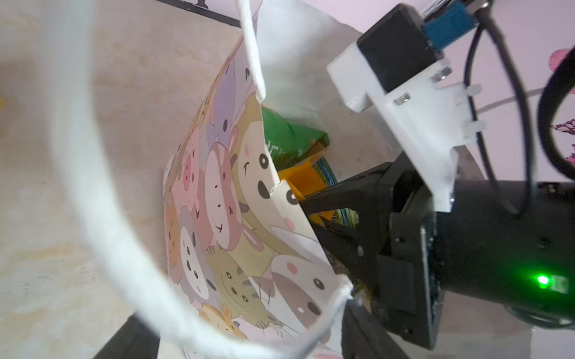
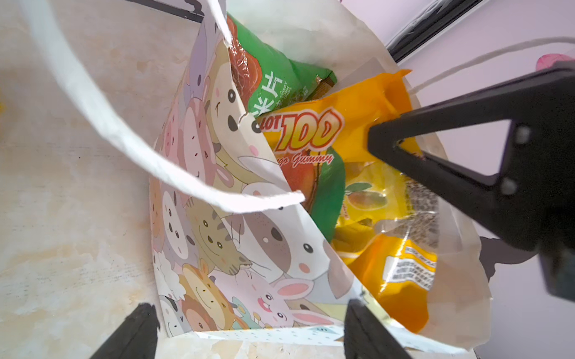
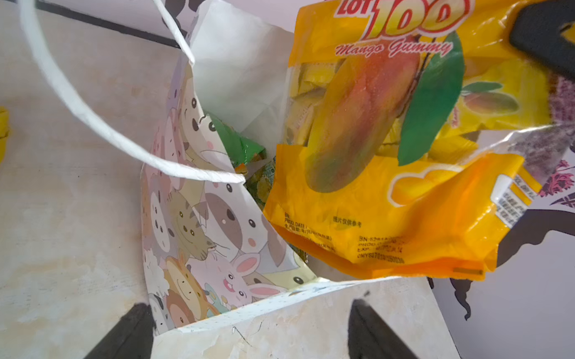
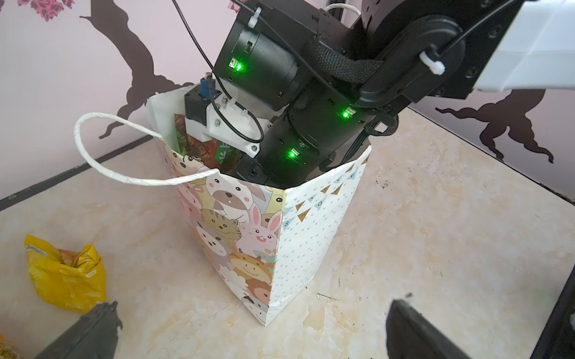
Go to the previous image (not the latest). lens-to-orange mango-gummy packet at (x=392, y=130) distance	162 mm
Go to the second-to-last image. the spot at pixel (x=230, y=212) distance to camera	147 mm
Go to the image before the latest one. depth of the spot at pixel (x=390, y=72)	161 mm
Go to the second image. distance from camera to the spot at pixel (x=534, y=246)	133 mm
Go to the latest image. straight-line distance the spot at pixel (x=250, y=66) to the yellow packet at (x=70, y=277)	371 mm
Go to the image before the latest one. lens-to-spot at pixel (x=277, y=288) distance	148 mm
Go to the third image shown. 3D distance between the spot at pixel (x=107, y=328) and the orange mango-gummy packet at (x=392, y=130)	332 mm
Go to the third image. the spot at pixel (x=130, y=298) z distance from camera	310 mm
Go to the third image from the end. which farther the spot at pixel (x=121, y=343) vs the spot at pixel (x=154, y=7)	the spot at pixel (x=154, y=7)
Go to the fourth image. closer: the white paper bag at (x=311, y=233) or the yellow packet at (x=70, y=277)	the white paper bag
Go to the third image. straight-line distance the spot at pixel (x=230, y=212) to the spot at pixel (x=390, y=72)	113 mm
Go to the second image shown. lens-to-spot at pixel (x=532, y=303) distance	657 mm
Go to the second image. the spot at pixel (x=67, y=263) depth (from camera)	257 mm
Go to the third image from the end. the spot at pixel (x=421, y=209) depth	173 mm
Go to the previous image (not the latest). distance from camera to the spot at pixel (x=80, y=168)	322 mm
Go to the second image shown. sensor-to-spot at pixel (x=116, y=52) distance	360 mm
